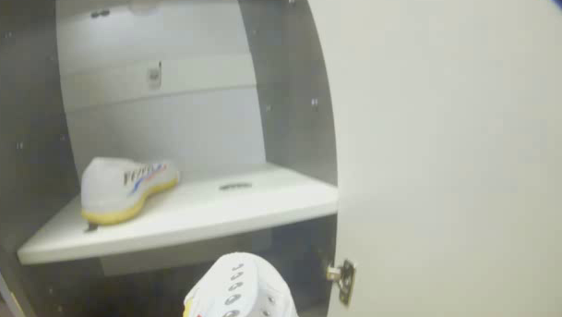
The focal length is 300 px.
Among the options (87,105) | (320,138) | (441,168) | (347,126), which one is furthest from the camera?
(87,105)

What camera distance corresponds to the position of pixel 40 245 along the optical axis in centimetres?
20.0

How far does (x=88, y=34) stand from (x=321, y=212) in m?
0.506

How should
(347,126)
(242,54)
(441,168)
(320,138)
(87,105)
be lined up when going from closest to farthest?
1. (441,168)
2. (347,126)
3. (320,138)
4. (87,105)
5. (242,54)

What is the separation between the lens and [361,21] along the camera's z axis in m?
0.239

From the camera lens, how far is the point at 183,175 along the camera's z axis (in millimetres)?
467

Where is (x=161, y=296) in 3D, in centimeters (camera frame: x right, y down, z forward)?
(-18.3, 25.1, 40.8)

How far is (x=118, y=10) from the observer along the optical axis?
1.447ft

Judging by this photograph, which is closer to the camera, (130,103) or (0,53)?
(0,53)

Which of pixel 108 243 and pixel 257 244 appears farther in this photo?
pixel 257 244

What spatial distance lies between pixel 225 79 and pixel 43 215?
38.8cm

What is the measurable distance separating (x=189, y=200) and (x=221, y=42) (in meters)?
0.353

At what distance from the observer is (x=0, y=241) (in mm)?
161

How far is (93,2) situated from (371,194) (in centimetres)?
58.0

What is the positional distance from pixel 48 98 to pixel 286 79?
0.346m

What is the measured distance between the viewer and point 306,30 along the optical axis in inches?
12.95

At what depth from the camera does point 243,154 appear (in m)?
0.541

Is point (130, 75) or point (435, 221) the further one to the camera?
point (130, 75)

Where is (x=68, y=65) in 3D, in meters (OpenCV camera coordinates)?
(-0.345, -0.210, 0.412)

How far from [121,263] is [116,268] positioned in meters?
0.016

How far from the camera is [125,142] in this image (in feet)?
1.517

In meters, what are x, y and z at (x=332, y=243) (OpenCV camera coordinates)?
(0.066, 0.113, 0.351)

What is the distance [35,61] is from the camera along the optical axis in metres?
0.301
